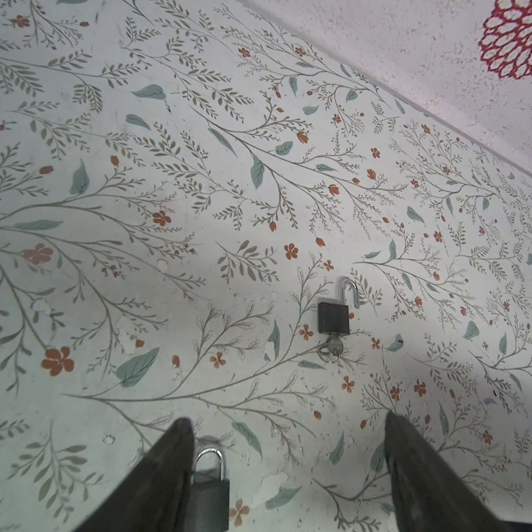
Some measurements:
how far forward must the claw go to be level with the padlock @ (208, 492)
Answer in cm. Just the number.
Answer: 5.9
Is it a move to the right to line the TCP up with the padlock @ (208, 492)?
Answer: No
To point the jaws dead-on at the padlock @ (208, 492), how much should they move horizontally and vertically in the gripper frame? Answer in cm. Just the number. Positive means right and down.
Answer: [-5.8, 14.0]
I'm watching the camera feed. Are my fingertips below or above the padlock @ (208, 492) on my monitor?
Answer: Above
